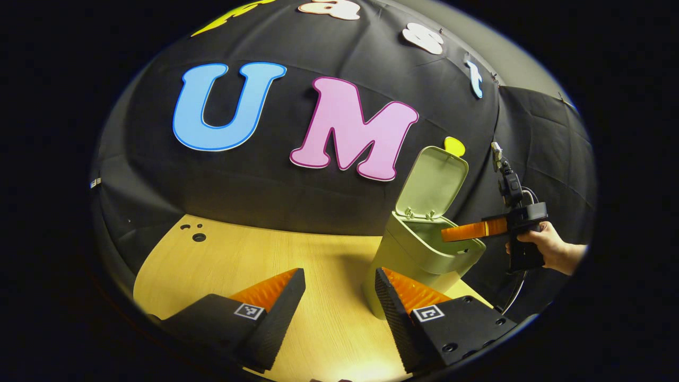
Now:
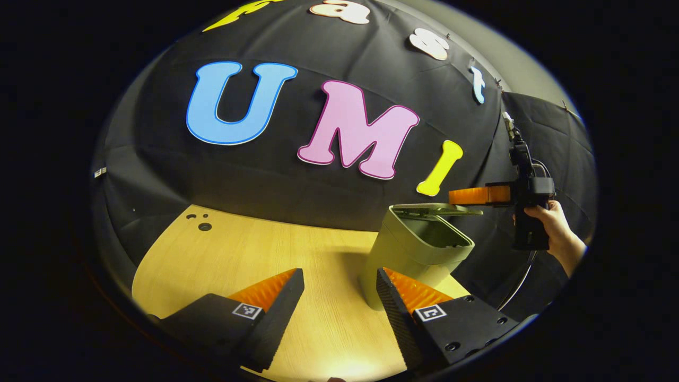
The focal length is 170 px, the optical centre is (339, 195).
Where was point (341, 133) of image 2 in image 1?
[336, 133]
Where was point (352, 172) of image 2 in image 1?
[350, 175]
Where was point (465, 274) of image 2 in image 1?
[475, 276]
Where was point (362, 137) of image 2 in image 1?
[359, 137]
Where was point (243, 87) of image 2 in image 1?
[229, 89]
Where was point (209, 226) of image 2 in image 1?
[203, 236]
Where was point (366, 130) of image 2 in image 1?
[362, 129]
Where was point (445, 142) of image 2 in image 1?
[447, 138]
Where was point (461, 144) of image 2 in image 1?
[462, 140]
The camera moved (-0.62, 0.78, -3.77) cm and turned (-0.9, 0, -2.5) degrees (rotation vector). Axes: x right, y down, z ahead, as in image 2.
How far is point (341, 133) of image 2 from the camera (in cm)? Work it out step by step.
In image 1: (336, 133)
Lens distortion: too large to triangulate
Estimated depth ≈ 48.8 cm
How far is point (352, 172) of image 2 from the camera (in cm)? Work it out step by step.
In image 1: (350, 175)
Lens distortion: small
With the camera's turn undone = (350, 175) rotated by (0.9, 0, 2.5) degrees = (351, 173)
Parallax in x = 351 - 352 = -1 px, too small to triangulate
Estimated depth ≈ 57.1 cm
